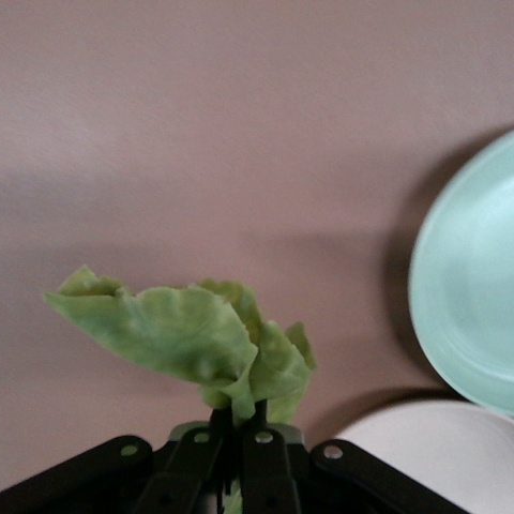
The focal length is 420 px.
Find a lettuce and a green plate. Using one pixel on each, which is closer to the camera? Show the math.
Lettuce: pixel (202, 334), depth ≈ 12.9 cm
Green plate: pixel (509, 278), depth ≈ 27.8 cm
Compare the depths: 12.9 < 27.8
Answer: lettuce
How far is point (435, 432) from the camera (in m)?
0.31
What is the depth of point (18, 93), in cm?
26.2
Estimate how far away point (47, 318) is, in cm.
30.2
